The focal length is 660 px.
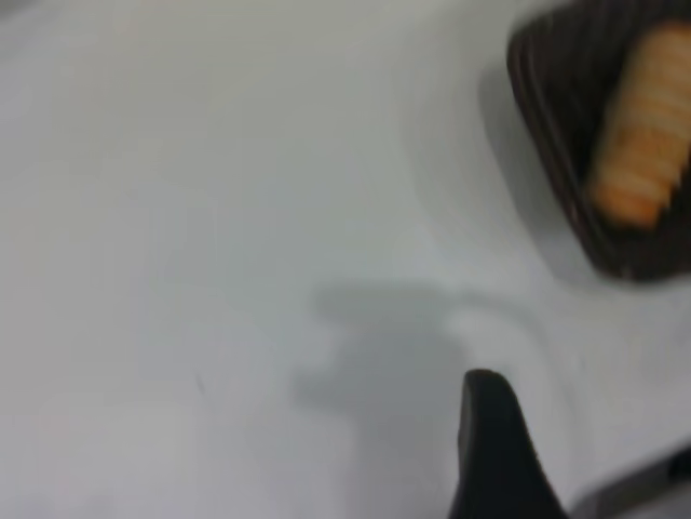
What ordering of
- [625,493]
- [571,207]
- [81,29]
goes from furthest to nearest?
[81,29], [625,493], [571,207]

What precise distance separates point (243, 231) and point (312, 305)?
8.2 cm

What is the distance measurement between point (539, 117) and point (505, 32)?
125 millimetres

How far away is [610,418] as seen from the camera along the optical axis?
0.506m

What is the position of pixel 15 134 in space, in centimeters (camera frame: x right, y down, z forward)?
(-28.0, -11.1, 55.6)

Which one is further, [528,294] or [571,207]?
[528,294]

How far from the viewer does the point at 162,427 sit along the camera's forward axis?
534 mm

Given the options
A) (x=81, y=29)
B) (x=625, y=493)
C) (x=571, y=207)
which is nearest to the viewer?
(x=571, y=207)

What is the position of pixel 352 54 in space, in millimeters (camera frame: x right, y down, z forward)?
(0, -172, 535)

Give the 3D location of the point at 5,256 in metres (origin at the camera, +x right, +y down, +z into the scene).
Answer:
(-0.286, -0.009, 0.551)

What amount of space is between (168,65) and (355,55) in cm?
15.4

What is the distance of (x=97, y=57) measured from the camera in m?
0.553

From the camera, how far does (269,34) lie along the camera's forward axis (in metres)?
0.542

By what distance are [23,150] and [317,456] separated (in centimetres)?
35.0

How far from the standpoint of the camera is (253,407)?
1.734 ft

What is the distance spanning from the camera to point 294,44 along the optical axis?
0.539 metres

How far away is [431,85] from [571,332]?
22.2 cm

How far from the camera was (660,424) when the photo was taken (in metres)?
0.503

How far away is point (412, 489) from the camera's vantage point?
0.516 m

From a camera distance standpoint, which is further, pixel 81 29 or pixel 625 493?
pixel 81 29

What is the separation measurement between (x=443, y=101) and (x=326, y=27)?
11.2cm

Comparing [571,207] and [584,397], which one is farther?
[584,397]

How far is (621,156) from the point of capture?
449mm
